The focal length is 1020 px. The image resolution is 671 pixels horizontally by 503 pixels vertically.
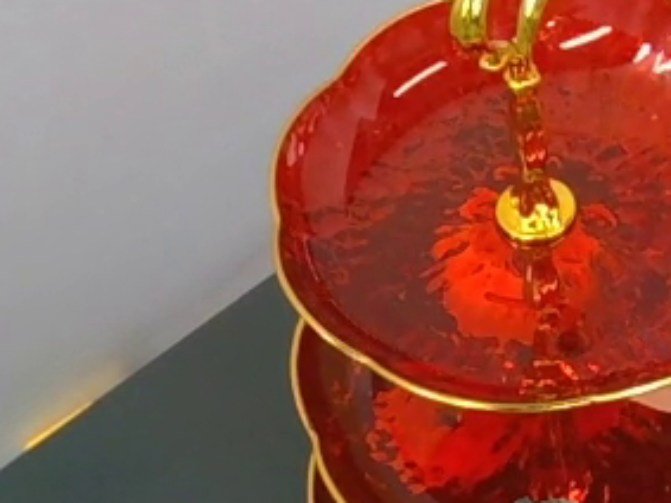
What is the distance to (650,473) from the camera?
1.194 feet

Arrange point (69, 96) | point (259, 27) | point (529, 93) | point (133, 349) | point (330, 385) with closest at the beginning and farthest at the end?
point (529, 93) → point (330, 385) → point (69, 96) → point (259, 27) → point (133, 349)

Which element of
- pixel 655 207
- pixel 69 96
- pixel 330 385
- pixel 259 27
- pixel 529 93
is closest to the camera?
pixel 529 93

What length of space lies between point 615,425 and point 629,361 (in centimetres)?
12.9

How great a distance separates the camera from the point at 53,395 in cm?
63.5

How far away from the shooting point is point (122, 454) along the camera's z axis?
562 millimetres

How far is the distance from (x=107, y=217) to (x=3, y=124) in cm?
8.9

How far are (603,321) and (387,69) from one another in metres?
0.110

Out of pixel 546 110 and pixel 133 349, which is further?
pixel 133 349

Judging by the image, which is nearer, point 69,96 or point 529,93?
point 529,93

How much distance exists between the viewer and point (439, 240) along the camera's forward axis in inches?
12.05

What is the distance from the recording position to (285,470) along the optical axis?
1.748 feet

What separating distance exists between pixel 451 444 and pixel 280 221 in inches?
4.81

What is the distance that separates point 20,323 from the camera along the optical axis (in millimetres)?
588

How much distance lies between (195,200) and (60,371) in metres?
0.139

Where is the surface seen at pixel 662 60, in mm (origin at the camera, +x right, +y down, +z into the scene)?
(98, -56, 319)

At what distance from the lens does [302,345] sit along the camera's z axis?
1.335 feet

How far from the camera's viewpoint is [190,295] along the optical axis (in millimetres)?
650

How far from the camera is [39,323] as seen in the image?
0.597 metres

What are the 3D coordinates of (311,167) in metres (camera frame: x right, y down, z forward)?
(-0.008, -0.025, 0.318)

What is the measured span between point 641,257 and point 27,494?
0.400 m

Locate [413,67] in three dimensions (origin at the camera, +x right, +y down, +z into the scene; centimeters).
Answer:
(2.4, -5.7, 33.2)

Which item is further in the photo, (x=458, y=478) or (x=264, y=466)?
(x=264, y=466)
